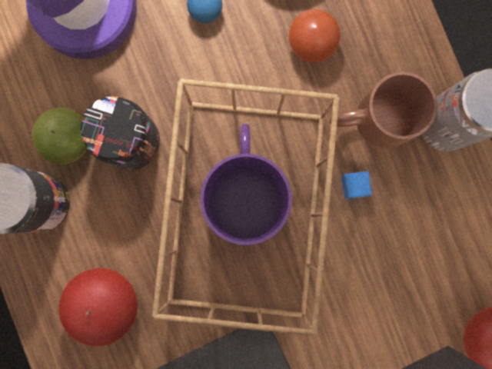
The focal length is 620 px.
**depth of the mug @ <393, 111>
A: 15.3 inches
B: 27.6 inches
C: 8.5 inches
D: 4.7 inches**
B

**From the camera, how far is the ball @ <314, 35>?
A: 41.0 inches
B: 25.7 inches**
B

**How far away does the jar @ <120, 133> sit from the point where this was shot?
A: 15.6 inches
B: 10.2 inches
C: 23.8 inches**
C

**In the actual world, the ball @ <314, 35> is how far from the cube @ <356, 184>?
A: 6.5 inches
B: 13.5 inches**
A

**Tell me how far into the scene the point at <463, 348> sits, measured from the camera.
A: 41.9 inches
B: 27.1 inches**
B

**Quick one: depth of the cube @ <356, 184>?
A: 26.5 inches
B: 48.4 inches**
A

